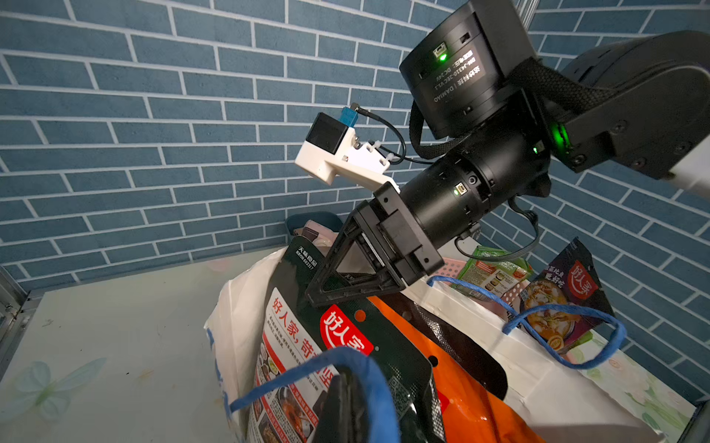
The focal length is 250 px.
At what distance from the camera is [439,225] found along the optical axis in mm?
171

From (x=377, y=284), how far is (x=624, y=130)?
0.157m

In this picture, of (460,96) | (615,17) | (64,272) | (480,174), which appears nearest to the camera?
(460,96)

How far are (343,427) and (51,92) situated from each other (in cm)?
59.1

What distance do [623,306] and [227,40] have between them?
1026 millimetres

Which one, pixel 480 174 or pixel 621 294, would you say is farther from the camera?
pixel 621 294

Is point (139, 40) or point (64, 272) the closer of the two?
point (139, 40)

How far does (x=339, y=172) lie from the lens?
0.190 meters

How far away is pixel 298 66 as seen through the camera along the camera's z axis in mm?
504

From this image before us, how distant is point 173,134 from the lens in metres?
0.468

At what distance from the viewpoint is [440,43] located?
133 mm

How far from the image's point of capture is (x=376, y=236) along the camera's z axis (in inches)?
6.96

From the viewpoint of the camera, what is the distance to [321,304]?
7.86 inches

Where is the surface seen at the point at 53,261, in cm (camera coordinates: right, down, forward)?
(-56.8, 4.2, 47.9)

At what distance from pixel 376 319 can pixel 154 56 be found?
0.520 metres

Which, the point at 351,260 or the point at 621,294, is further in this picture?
the point at 621,294

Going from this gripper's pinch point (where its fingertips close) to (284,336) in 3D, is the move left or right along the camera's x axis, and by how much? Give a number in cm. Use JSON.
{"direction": "left", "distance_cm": 5.6}

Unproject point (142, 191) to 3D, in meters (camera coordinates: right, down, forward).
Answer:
(-0.401, -0.085, 0.486)

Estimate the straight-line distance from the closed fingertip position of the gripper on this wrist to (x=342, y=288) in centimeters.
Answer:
9.9

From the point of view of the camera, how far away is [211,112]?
0.479 meters

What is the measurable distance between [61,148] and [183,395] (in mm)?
424

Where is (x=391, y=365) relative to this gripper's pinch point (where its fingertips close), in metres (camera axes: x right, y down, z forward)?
(0.030, 0.032, 0.076)

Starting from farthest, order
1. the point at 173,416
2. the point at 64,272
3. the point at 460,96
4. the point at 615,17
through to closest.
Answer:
the point at 615,17
the point at 64,272
the point at 173,416
the point at 460,96

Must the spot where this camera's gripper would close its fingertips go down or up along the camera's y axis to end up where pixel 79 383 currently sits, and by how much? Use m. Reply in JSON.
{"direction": "down", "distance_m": 0.157}

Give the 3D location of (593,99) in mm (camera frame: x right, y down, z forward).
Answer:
(127, -67, 128)

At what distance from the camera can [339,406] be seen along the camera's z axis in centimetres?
7.4

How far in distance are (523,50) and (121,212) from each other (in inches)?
25.29
